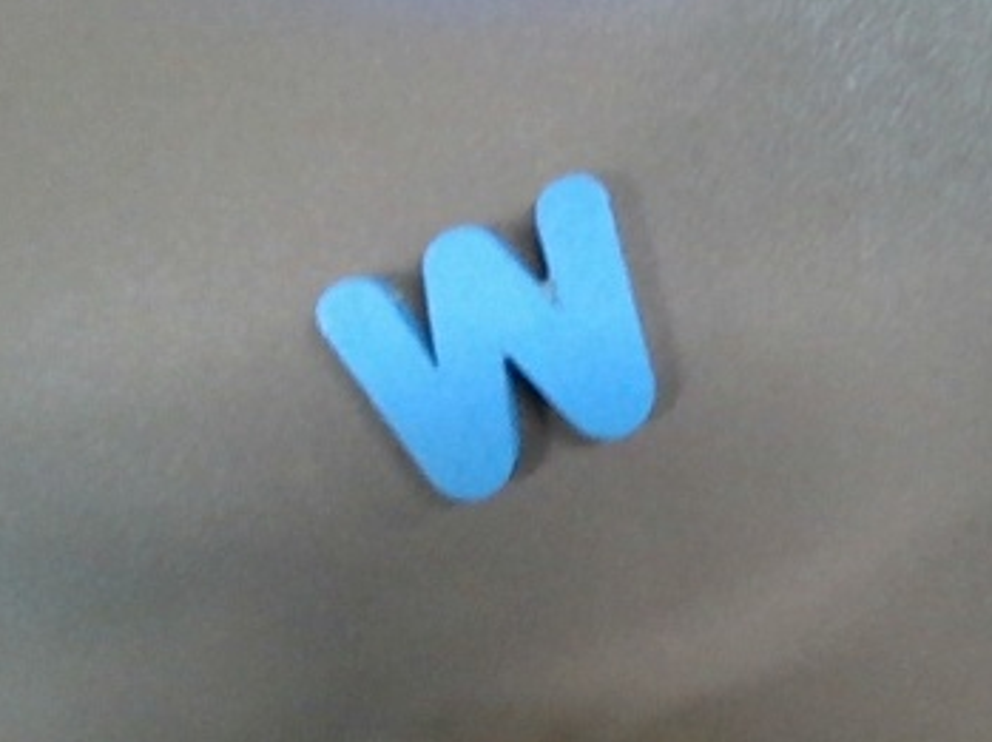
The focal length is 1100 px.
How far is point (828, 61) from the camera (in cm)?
13.6
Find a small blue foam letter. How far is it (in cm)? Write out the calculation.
Position in the image: (564, 328)
Endpoints: (375, 408), (630, 290)
Size in the image = √((630 − 375)² + (408 − 290)²) = 281 px
Physical size ≈ 3.5 cm
Distance = focal length × physical size / size in the image = 1100 × 3.5 / 281 = 13.7 cm
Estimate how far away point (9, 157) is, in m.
0.139
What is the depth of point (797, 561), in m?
0.149
